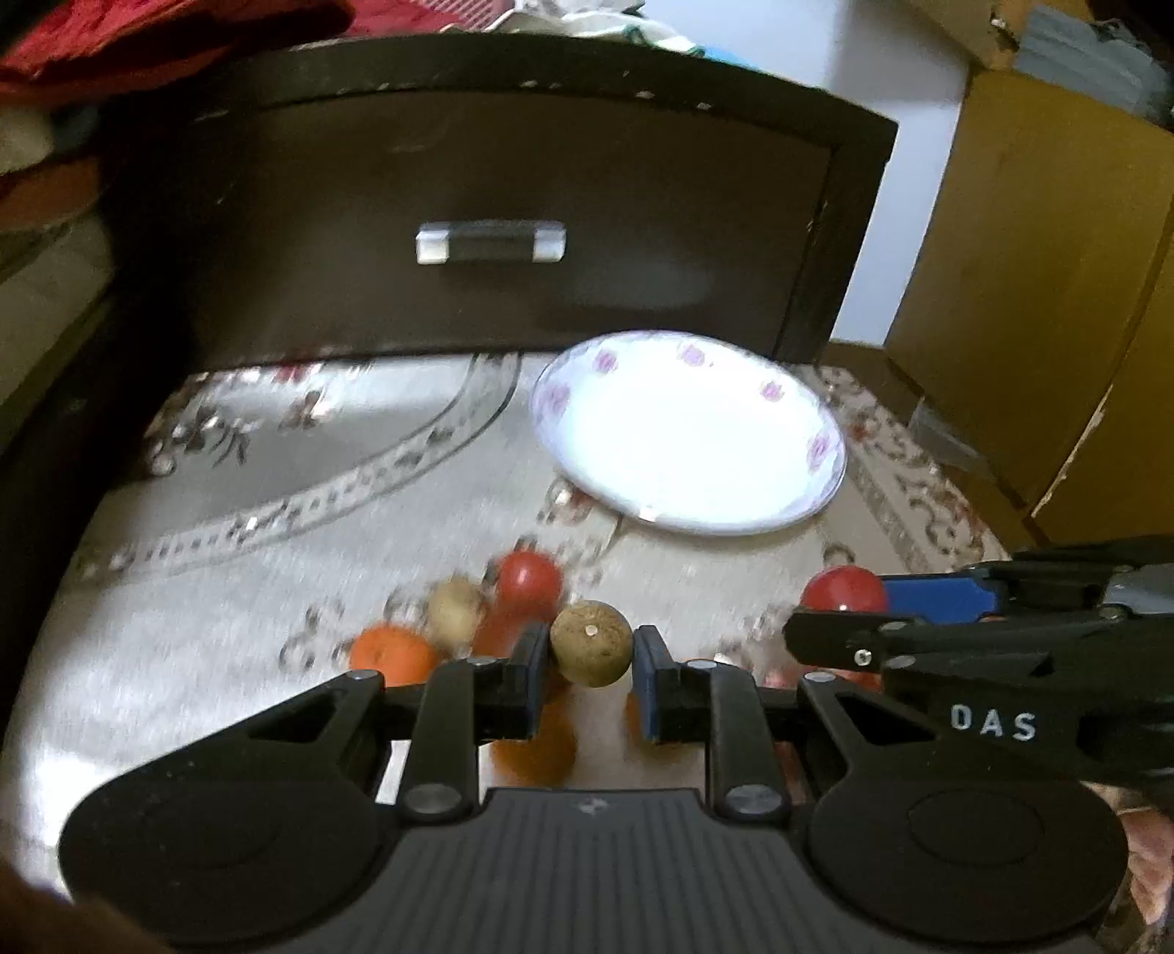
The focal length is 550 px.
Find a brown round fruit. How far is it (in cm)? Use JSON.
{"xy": [588, 634], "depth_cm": 13.7}
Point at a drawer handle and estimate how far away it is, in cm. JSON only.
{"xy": [491, 240], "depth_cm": 29.5}
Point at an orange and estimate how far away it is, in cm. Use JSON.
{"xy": [401, 654], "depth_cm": 18.5}
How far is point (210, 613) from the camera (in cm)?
20.6
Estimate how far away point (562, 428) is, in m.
0.302
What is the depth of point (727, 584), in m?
0.257
